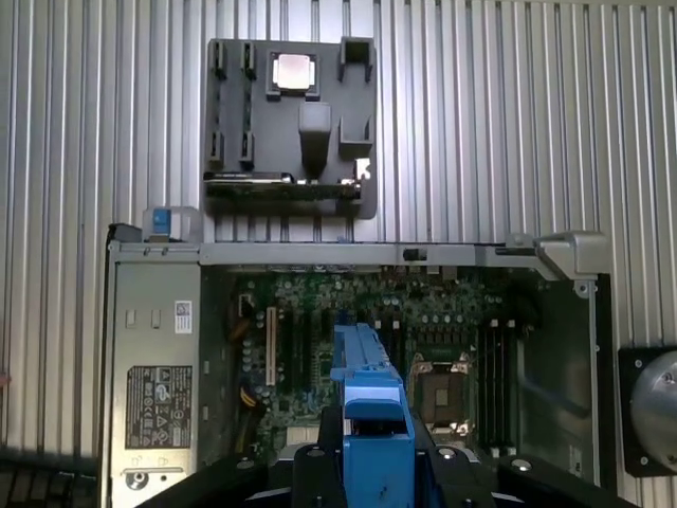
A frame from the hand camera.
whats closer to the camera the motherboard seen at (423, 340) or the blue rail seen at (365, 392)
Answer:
blue rail
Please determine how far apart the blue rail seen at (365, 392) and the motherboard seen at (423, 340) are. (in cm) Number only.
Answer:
38.6
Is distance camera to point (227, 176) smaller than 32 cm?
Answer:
No.
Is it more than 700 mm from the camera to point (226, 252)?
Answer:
No.
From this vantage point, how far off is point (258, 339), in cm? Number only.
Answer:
47.4
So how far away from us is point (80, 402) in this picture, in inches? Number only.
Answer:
18.9
